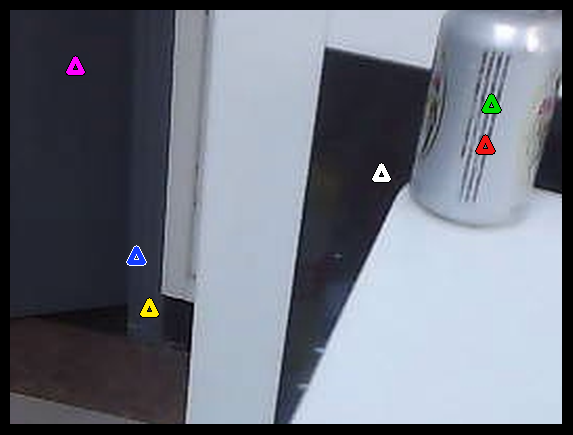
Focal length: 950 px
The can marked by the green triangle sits 45.6cm from the camera.
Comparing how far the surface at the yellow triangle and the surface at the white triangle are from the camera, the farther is the surface at the yellow triangle.
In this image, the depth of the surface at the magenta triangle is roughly 143.4cm.
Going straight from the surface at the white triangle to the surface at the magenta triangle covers 92.7cm.
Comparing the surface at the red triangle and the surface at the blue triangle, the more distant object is the surface at the blue triangle.
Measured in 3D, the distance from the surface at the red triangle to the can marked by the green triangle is 2.2cm.
